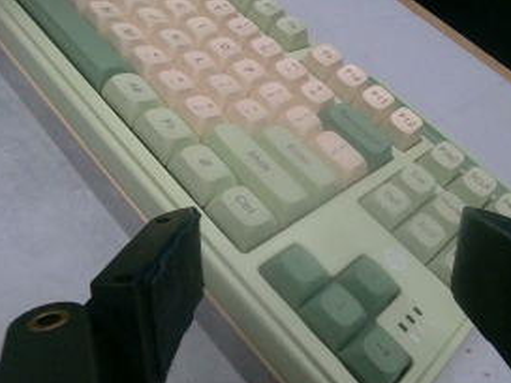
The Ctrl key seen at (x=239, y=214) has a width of 0.9 inches.
